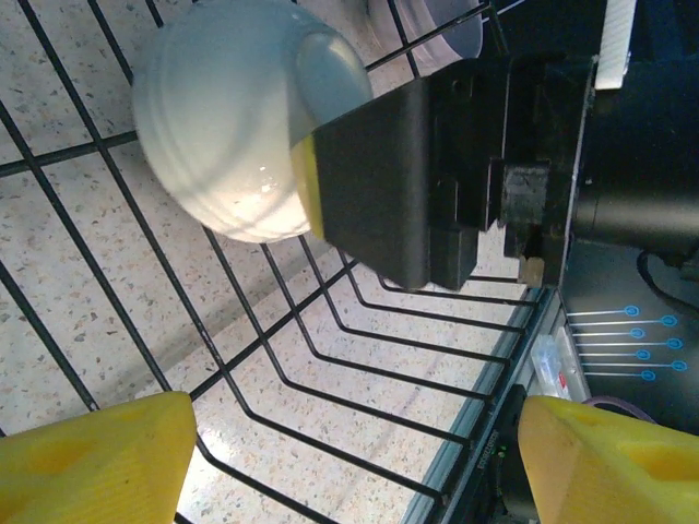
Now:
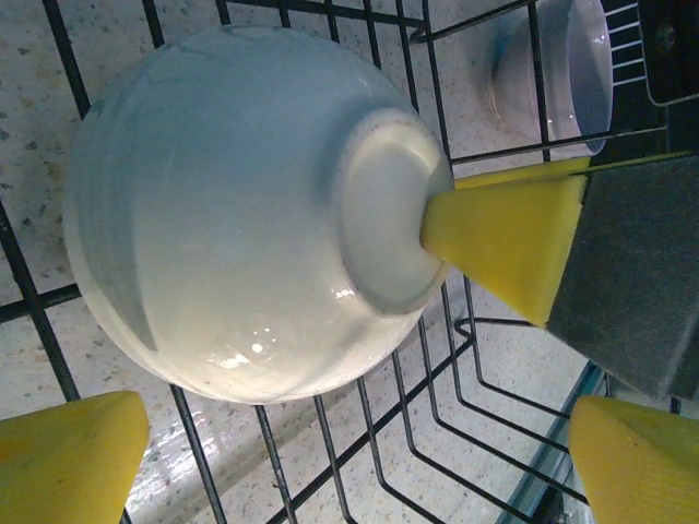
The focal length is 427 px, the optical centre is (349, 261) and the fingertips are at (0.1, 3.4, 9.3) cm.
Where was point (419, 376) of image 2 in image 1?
[337, 265]
